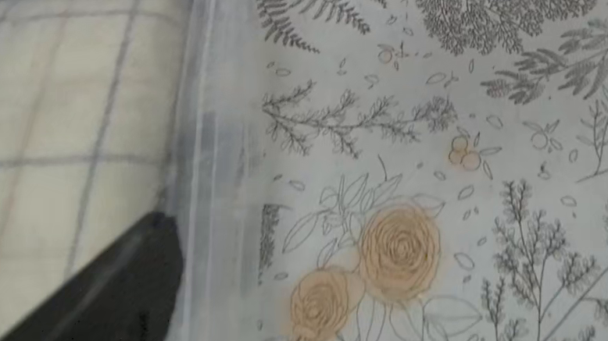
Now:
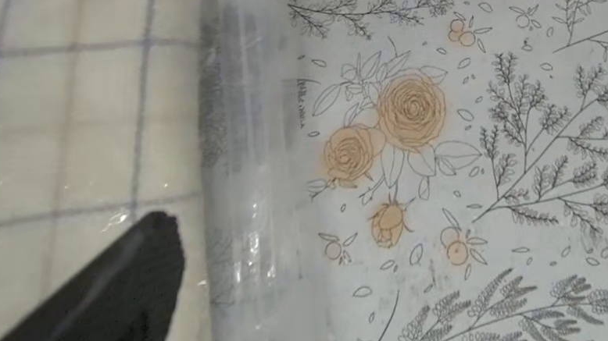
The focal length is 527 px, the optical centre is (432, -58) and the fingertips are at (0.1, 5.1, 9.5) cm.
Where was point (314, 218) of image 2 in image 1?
out of view
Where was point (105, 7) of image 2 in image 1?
[59, 115]
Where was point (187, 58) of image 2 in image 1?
[137, 177]
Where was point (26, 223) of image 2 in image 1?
out of view
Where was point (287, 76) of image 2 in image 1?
[257, 201]
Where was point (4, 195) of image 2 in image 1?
out of view
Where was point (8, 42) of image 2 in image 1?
out of view
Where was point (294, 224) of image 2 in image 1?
out of view
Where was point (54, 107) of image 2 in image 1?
out of view
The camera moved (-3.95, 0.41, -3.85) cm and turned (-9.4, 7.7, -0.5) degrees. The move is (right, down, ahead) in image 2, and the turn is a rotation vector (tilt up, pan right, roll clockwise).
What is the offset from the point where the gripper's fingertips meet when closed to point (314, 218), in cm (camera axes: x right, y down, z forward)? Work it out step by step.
In image 1: out of view, so can't triangulate
Estimated depth ~ 27.5 cm
Right of the camera ~ -6.2 cm
Down from the camera ~ 13.5 cm
Offset = (right, down, depth) - fingertips = (-6.2, 13.5, 27.5) - (0.1, 5.1, 9.5) = (-6.3, 8.4, 18.0) cm
Would closing now pinch that exact spot? no
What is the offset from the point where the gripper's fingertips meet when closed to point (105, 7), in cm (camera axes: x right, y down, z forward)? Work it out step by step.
In image 1: (59, 115)
Lens distortion: small
Without the rotation = (59, 115) rotated by (9.4, -7.7, 0.5) degrees = (-41, 33)
Disparity in x = -41 - 105 = -146 px
Pixels from centre = -41 - 432 = -473 px
Depth = (focal length * move right - pixels from centre * move ahead) / disparity = (527 * (-3.95) - (-473) * (-3.85)) / (-146) = (-2081.65 - 1821.05) / (-146) = -3902.7 / (-146) = 26.7 cm
Right of the camera ~ -16.6 cm
Down from the camera ~ 3.1 cm
Offset = (right, down, depth) - fingertips = (-16.6, 3.1, 26.7) - (0.1, 5.1, 9.5) = (-16.7, -2.0, 17.2) cm
Would closing now pinch that exact spot? no
